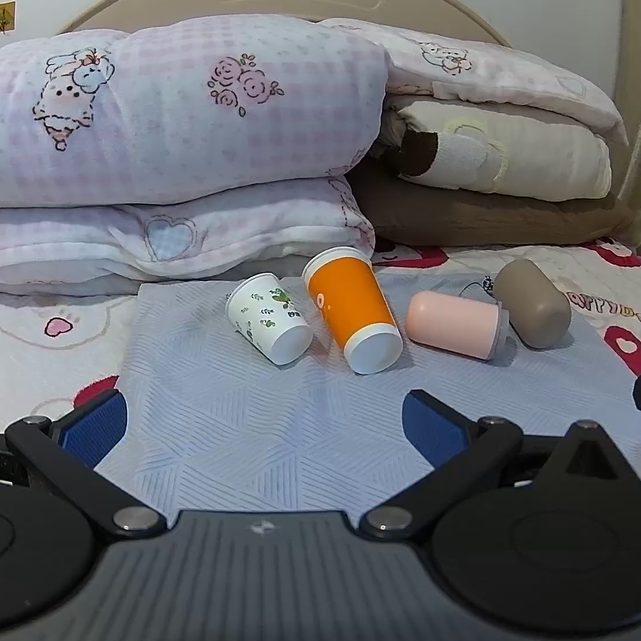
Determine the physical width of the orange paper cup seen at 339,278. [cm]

I'd estimate 6.8 cm.

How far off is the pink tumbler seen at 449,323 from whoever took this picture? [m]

Its depth is about 0.438 m.

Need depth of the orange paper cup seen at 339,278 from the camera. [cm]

That's 47.1 cm.

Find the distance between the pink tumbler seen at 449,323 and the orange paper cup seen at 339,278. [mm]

132 mm

